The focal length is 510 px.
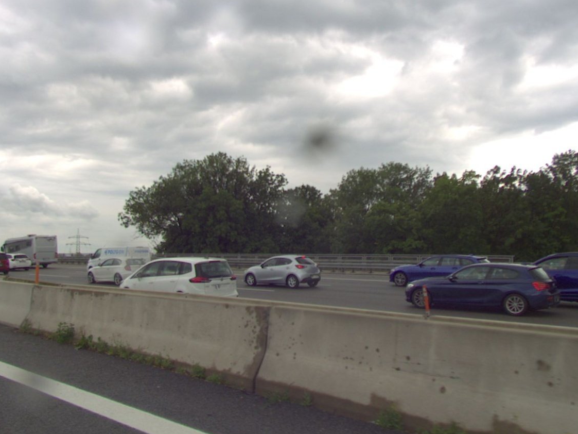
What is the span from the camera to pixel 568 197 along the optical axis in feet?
234

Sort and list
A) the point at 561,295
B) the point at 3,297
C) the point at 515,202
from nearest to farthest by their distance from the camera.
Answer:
the point at 3,297
the point at 561,295
the point at 515,202

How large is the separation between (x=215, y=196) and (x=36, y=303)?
6546 cm

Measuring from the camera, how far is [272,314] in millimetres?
10450

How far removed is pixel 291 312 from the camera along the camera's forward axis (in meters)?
10.2

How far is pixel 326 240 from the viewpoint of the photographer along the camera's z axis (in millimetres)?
79390

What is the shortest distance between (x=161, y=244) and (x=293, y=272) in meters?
56.8

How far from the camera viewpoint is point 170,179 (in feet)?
251

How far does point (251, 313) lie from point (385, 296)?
977 centimetres

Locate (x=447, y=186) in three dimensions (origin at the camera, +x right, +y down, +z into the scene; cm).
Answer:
(2171, -407, 7234)

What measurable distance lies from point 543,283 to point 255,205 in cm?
6660

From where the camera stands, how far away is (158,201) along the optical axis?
255ft

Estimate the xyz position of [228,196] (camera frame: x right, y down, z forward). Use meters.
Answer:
(-8.92, -2.86, 75.42)

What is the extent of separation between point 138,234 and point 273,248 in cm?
2024

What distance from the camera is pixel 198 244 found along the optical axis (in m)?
75.0

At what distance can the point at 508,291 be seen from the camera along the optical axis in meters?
14.2

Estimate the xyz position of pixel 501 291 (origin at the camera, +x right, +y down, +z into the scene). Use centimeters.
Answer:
(580, 200, 1433)

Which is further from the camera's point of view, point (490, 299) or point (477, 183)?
point (477, 183)

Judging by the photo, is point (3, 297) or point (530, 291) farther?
point (530, 291)

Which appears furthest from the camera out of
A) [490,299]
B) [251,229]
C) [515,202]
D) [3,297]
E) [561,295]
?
[251,229]

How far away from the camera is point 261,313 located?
10664 millimetres

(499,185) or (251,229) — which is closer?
(499,185)

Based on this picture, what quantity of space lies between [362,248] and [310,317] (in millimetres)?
62868
